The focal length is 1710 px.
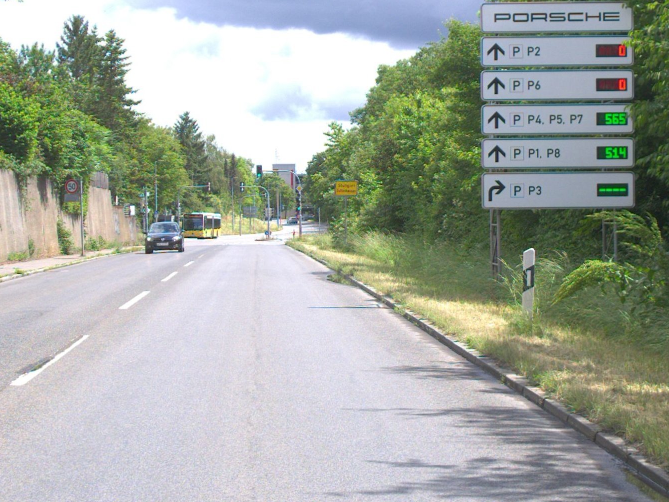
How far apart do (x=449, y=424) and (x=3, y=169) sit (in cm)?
4402

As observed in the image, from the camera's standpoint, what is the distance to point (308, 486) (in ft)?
31.2

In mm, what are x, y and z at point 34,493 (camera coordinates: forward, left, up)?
(9371, 1648, -1322)

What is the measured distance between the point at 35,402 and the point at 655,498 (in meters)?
5.87

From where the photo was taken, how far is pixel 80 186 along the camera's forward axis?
69.6 m

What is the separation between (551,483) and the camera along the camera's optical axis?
32.4ft

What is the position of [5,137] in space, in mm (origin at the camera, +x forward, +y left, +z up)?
(62420, 12068, 4139)

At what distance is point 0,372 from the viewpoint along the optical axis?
655 inches

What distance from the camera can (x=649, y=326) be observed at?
20544 millimetres

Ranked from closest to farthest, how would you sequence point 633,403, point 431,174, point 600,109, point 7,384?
1. point 633,403
2. point 7,384
3. point 600,109
4. point 431,174

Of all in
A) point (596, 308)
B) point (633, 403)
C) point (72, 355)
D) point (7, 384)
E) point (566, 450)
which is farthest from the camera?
point (596, 308)

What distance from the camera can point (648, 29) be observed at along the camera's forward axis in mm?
28164

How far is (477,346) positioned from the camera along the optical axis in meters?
19.2

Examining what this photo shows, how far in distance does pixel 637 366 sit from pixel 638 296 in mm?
4033

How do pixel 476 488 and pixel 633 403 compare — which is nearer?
pixel 476 488

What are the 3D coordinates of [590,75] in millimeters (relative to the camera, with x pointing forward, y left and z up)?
(28096, -4174, 2835)

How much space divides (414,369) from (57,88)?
2224 inches

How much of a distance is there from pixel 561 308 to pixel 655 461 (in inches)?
521

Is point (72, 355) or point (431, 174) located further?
point (431, 174)

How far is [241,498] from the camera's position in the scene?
30.4ft

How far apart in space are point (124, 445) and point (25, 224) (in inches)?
1959

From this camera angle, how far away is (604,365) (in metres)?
15.7

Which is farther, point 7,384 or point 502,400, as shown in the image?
point 7,384
